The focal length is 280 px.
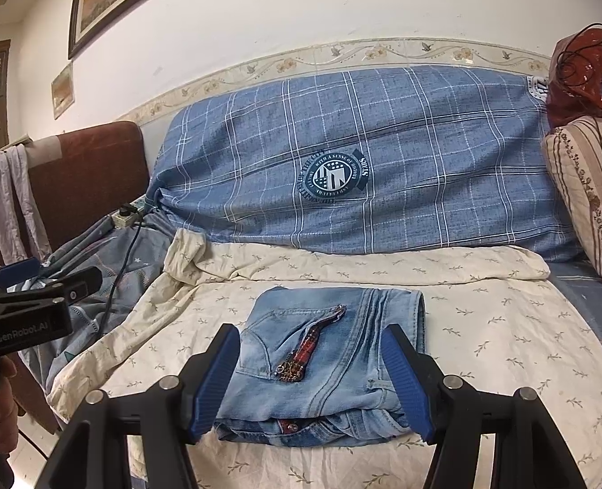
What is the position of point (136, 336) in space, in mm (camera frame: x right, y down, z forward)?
(-293, 160, 404)

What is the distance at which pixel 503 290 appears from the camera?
1.137ft

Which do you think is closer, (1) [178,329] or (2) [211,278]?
(1) [178,329]

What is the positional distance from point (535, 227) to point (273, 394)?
597mm

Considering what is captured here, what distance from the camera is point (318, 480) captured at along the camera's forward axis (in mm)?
187

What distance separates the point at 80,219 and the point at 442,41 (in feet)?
4.46

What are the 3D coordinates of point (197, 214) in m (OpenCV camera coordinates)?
(-0.256, -0.074, 0.645)

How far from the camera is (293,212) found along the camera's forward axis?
0.60m

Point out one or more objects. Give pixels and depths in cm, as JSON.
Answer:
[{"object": "cream leaf-print sheet", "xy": [505, 341], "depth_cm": 26.3}, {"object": "folded light-blue denim pants", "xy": [326, 359], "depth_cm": 26.5}, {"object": "blue checked cover", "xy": [393, 153], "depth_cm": 54.9}]

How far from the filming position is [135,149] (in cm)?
98.8

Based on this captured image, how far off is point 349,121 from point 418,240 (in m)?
0.30

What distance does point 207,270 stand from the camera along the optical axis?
574 millimetres

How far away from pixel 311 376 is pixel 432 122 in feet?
1.82

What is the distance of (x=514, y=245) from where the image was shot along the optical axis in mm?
447

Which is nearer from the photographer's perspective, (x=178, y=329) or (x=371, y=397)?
(x=371, y=397)

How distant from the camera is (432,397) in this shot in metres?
0.07

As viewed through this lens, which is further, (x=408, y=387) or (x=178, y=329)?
(x=178, y=329)

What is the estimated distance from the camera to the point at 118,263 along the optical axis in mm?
519
